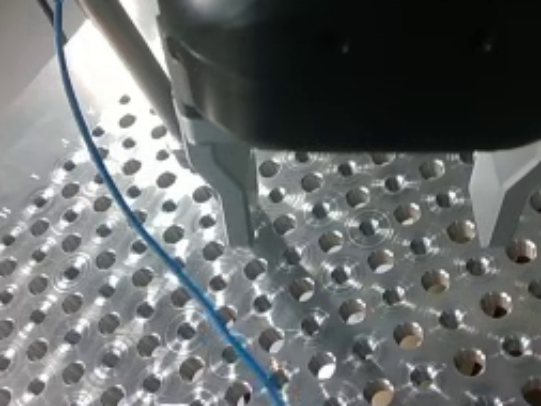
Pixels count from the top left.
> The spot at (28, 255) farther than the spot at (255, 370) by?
6.1 cm.
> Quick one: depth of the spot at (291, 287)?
22.2 cm.
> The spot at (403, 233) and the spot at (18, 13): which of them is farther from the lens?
The spot at (18, 13).
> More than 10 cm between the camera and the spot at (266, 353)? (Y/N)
Y.
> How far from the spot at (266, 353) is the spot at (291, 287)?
2.4 cm.
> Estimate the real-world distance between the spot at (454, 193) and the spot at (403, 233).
2.3 cm.
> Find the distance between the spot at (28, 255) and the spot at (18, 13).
164.7 cm.
